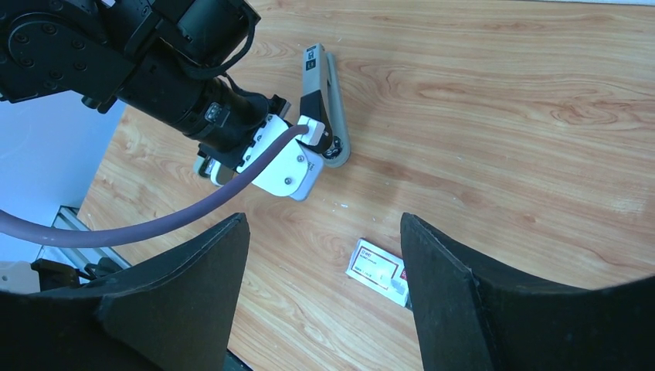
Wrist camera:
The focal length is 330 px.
camera range to the spot at pixel [364, 236] - 34.9 cm
camera distance the spot at pixel [274, 205] minus the spot at pixel [481, 28] - 7.0 cm
farther from viewpoint the spot at pixel [504, 300] vs the spot at pixel [530, 129] - The spot at pixel [530, 129]
